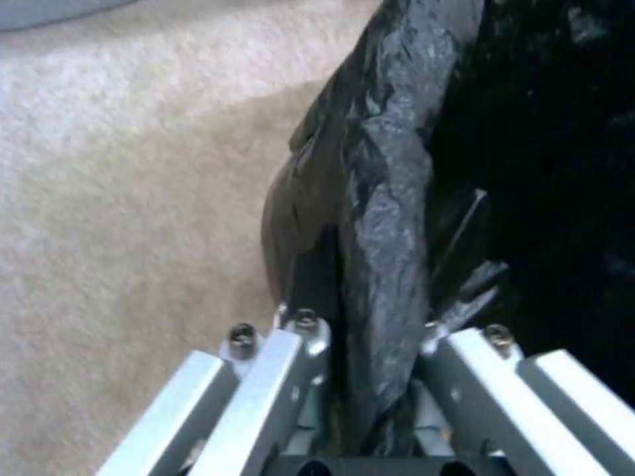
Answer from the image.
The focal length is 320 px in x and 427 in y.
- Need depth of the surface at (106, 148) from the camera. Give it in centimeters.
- About 33.0 cm
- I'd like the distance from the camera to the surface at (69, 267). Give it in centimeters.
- About 28.5 cm
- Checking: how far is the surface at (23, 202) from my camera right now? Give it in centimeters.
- About 28.8 cm
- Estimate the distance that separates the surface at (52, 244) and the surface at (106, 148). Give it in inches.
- About 3.5 in
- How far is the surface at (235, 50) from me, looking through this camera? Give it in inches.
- About 17.1 in
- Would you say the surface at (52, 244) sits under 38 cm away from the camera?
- Yes
